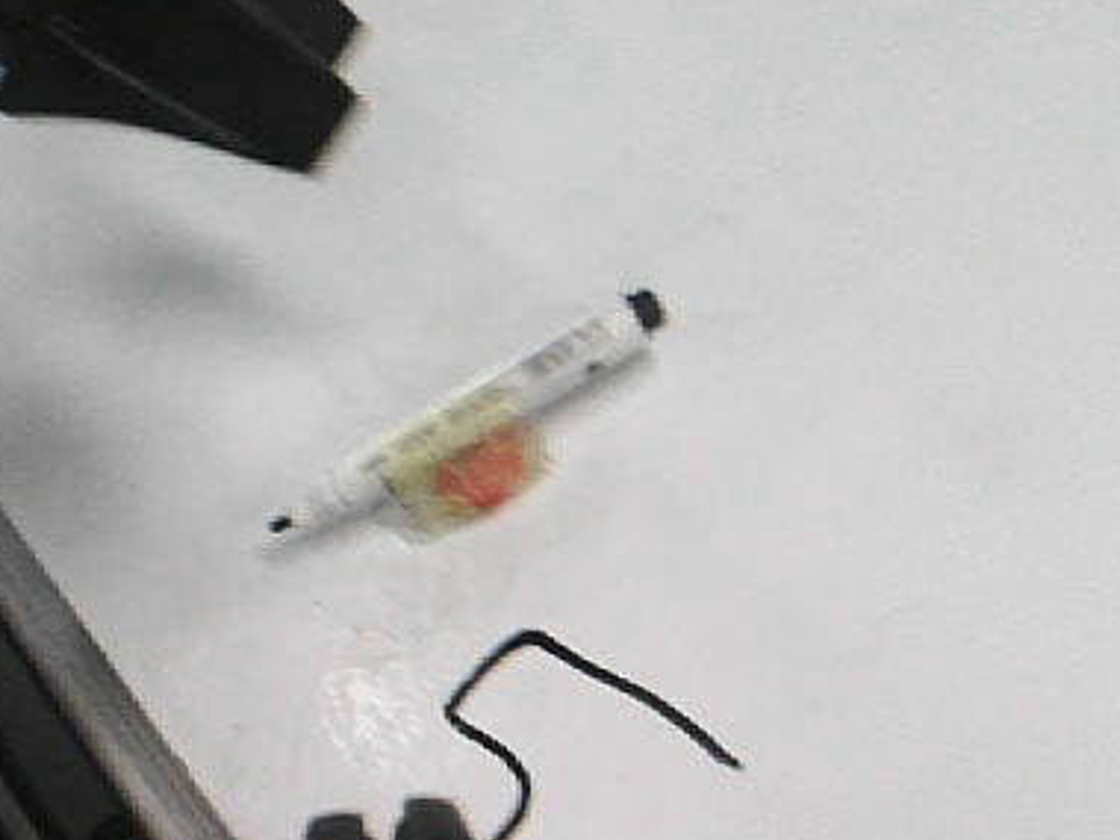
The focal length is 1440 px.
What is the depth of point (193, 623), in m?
0.457
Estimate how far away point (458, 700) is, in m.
0.406
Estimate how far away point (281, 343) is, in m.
0.489
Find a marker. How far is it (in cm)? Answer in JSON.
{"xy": [599, 346], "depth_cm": 41.4}
